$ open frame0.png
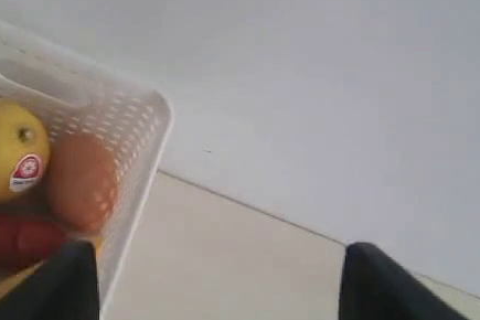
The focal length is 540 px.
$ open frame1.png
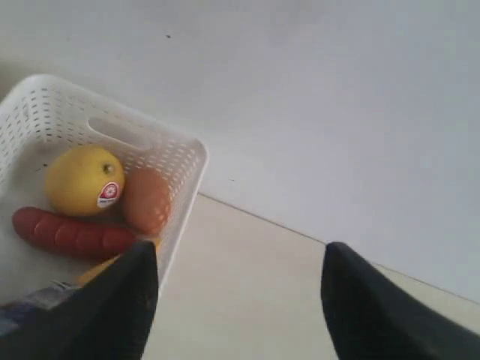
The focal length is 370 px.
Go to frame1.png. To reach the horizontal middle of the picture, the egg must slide right.
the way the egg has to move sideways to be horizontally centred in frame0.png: right.
